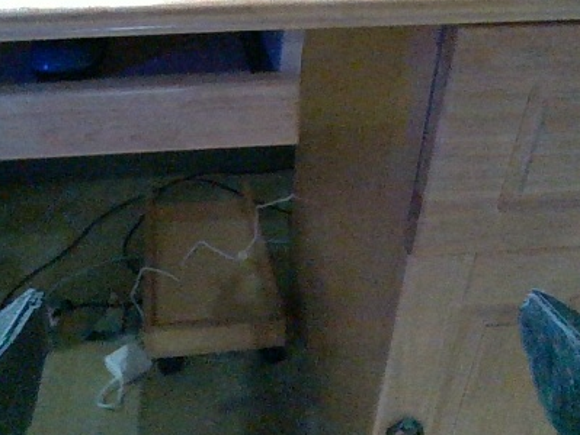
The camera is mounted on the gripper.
Please tell me whether point (378,323) or point (128,2) is farther from the camera. Format: JSON -> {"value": "point (378,323)"}
Would you say point (436,303) or point (182,99) is farther from the camera? Format: JSON -> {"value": "point (436,303)"}
From the camera, how far is point (381,389) (centimeters)? Format: JSON -> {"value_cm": 60}
What's the distance between point (182,99) and point (381,389) (centimeters)? Format: JSON -> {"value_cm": 38}
Tell me how far into the scene point (403,166) sits, measured from the camera. In centimeters, please. Format: JSON -> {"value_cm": 49}
the depth at point (192,106) (centimeters)? Format: JSON -> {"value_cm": 36}
